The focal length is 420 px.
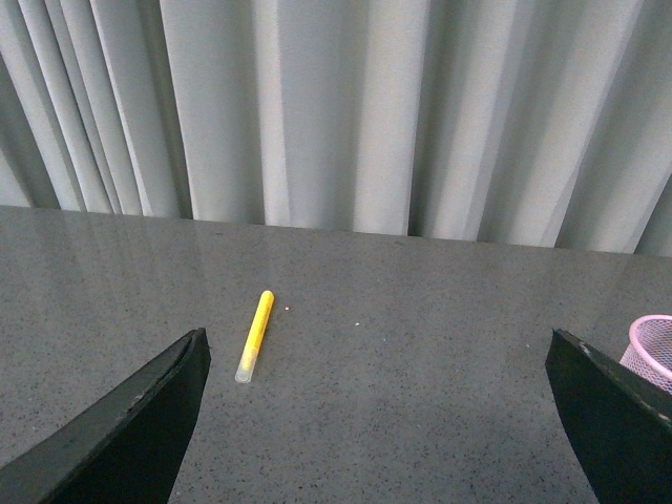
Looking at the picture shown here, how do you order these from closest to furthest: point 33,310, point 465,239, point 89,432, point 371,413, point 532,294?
1. point 89,432
2. point 371,413
3. point 33,310
4. point 532,294
5. point 465,239

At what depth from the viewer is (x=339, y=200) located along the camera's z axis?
0.685 m

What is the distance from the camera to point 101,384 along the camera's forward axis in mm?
395

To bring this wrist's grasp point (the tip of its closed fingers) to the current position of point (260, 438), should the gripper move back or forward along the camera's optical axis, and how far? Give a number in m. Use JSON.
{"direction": "forward", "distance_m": 0.252}

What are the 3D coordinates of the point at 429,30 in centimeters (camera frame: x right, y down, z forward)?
(12.1, -29.1, 53.4)

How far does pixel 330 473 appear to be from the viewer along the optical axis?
33.0 centimetres

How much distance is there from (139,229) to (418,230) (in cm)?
45.0

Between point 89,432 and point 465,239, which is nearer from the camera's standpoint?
point 89,432

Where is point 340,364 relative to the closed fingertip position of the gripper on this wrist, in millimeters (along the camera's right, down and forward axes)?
(-4, 88, 327)

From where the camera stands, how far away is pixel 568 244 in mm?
693

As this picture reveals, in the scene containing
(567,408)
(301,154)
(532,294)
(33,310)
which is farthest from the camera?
(301,154)

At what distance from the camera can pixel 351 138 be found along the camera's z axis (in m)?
0.622

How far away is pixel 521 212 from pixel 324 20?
1.316 ft

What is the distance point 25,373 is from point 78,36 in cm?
41.6

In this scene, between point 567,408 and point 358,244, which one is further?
point 358,244

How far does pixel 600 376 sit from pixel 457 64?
0.556 meters

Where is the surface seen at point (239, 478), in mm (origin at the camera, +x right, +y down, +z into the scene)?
(-75, 171, 324)

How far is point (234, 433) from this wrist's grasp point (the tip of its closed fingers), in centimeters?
30.1

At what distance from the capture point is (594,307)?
0.536 metres

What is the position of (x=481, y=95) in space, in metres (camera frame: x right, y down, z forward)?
(0.191, -0.214, 0.547)

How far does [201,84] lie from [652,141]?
62.5 cm

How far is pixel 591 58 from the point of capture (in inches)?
20.13

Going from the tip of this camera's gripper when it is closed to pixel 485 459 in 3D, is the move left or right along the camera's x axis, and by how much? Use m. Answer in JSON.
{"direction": "right", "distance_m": 0.116}

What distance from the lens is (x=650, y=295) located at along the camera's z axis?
1.851 feet

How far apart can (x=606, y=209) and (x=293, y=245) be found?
0.485 metres

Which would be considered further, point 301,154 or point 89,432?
point 301,154

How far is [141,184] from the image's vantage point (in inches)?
26.00
